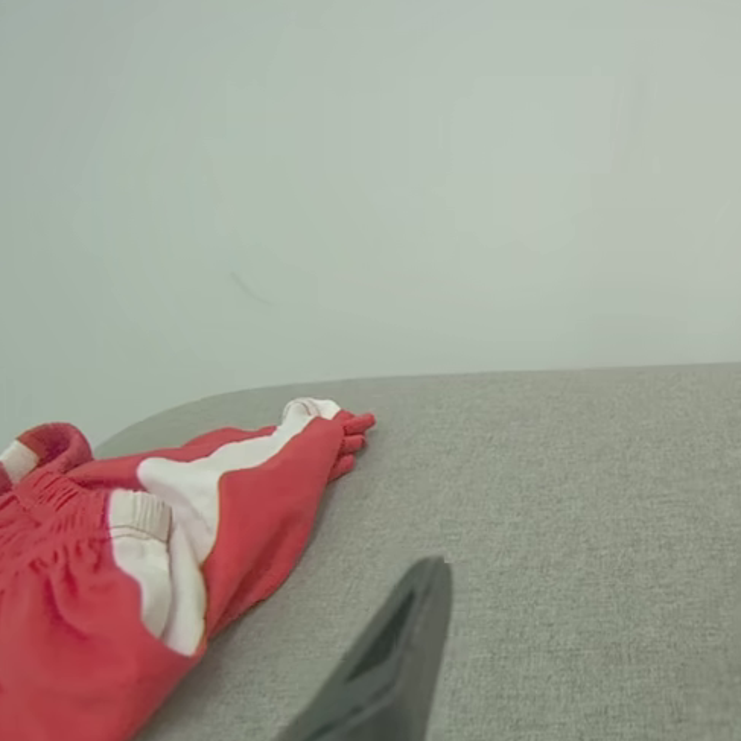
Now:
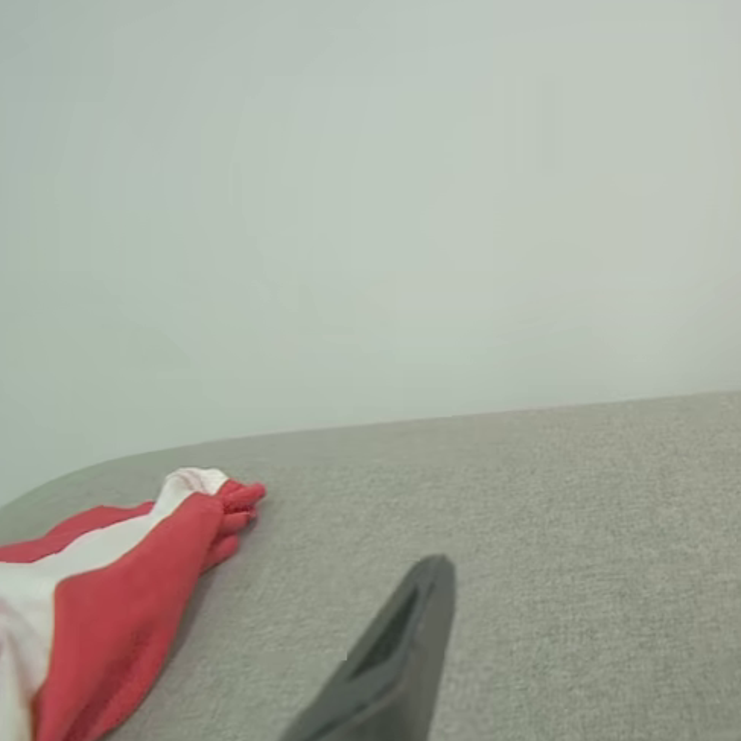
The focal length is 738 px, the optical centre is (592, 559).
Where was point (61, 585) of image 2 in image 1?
[223, 476]
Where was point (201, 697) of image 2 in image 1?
[334, 580]
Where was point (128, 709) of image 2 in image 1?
[273, 585]
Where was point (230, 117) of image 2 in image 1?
[343, 83]
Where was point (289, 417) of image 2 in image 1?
[375, 367]
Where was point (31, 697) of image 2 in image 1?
[201, 564]
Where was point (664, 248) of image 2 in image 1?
[737, 223]
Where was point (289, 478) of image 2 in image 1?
[393, 412]
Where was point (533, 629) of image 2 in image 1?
[617, 540]
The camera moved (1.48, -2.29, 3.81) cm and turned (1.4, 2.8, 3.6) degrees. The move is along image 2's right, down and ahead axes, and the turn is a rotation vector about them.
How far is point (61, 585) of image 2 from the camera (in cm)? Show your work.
Match in image 1: (223, 476)
Lens distortion: too large to triangulate
Estimated depth ≈ 22.6 cm
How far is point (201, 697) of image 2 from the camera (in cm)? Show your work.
Match in image 1: (334, 580)
Lens distortion: small
Corrected for the turn = (334, 580) rotated by (-1.4, -2.8, -3.6) degrees = (295, 616)
Shift in x = 295 - 201 = 94 px
Pixels from centre = 295 - 592 = -297 px
Depth = (focal length × move right - pixels from centre × move ahead) / shift = (738 × 1.48 - (-297) × 3.81) / 94 = (1092.24 - (-1131.57)) / 94 = 2223.81 / 94 = 23.7 cm
